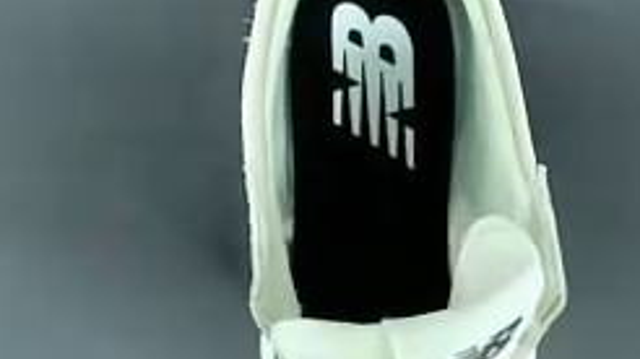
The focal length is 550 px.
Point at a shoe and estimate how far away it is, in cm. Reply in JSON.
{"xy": [407, 287], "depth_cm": 20.5}
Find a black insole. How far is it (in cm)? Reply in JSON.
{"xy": [373, 48], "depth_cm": 18.9}
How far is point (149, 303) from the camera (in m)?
0.25
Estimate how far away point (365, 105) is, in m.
0.19
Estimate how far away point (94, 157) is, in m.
0.24
